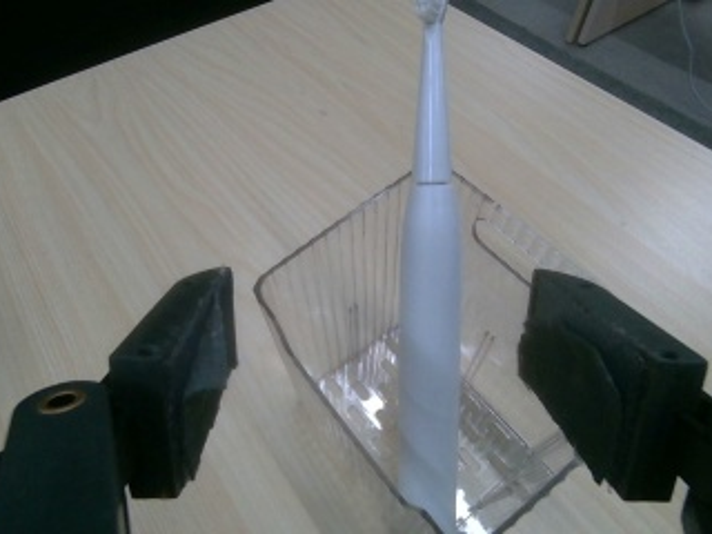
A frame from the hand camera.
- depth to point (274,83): 0.423 m
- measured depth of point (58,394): 0.064 m
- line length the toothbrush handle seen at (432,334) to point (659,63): 1.887 m
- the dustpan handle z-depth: dustpan handle not found
